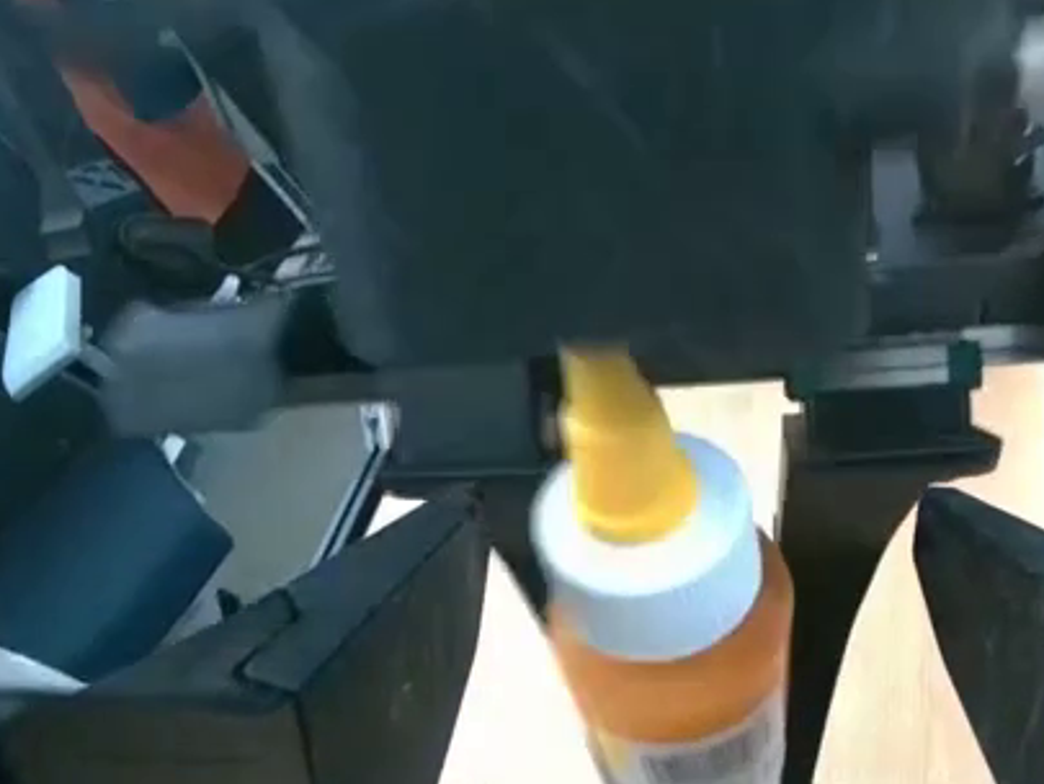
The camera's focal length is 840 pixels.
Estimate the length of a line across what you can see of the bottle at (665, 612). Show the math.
Real size ≈ 3.3 cm
Edges: (551, 631), (793, 592)
Size in the image = √((793 - 551)² + (631 - 592)²) = 245 px
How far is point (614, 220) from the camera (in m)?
0.070
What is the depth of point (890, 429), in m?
0.120
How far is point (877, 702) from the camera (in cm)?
31.9
